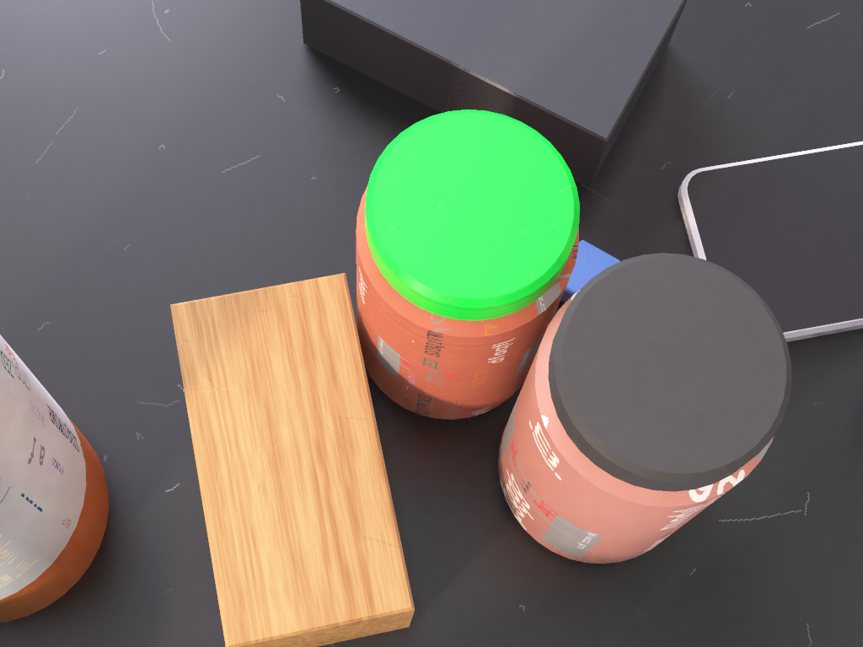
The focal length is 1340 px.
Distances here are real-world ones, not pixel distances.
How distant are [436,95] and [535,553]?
17.3 centimetres

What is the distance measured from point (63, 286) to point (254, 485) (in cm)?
12.4

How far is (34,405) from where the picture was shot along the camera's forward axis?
0.356 metres

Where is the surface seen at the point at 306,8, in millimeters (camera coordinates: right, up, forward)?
(-46, 116, 492)

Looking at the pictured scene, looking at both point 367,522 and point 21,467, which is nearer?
point 21,467

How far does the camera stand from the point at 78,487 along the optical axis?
41.0 cm

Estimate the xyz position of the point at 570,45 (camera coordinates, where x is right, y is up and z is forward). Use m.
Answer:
(0.050, 0.099, 0.478)

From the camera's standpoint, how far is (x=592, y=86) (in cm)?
47.3

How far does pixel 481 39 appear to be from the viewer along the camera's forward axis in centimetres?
47.7

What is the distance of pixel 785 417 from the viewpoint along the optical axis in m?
0.480

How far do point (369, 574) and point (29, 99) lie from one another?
0.232 m

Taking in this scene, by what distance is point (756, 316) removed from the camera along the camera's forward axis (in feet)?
1.160

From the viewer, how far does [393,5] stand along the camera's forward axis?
48.0 centimetres

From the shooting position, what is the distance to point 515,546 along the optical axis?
18.14 inches

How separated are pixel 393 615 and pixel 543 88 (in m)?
0.191

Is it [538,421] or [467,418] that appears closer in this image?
[538,421]

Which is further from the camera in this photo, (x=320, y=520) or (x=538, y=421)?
(x=320, y=520)
